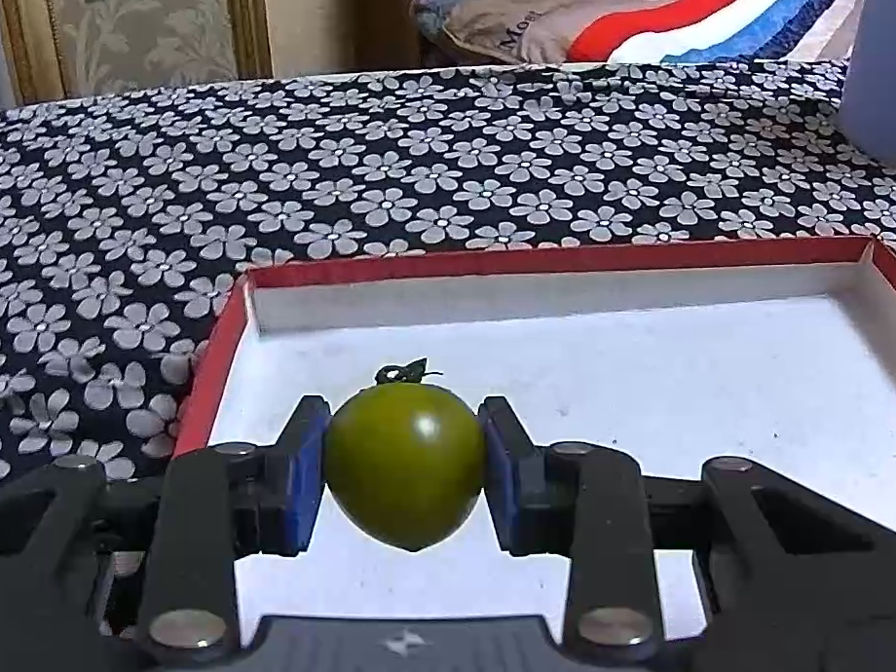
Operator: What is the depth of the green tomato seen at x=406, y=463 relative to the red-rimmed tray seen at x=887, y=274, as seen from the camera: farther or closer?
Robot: Closer.
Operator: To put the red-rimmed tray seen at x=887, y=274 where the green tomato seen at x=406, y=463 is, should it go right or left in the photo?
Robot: Left.
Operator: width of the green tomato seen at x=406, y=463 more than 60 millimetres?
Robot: No.
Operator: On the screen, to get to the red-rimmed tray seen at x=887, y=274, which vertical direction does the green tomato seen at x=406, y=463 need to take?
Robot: Up.
